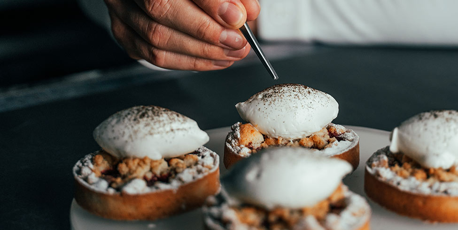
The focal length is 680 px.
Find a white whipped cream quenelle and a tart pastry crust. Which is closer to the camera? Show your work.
White whipped cream quenelle: at (284, 178), depth ≈ 31.1 cm
Tart pastry crust: at (148, 199), depth ≈ 35.0 cm
Compare the depths: 31.1 < 35.0
Closer: white whipped cream quenelle
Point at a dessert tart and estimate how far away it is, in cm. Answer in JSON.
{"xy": [146, 166], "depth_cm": 36.3}
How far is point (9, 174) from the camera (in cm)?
42.5
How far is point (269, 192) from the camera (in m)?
0.309
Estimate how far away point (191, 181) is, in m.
0.357
